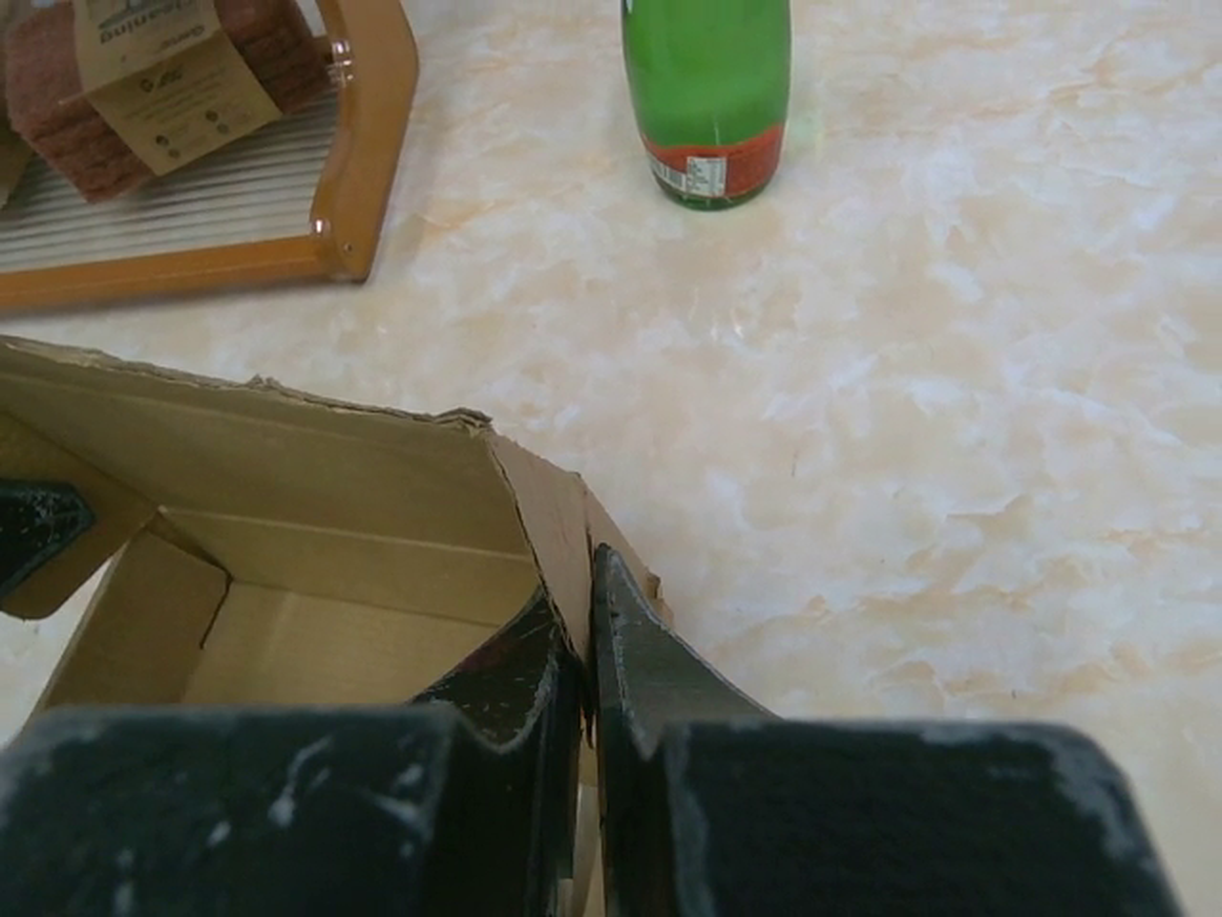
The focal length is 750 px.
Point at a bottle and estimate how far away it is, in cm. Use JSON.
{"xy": [707, 62], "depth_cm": 28.6}
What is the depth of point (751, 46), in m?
0.284
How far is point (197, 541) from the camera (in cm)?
26.8
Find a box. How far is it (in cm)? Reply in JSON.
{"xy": [319, 553], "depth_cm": 25.3}
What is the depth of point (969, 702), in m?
0.230
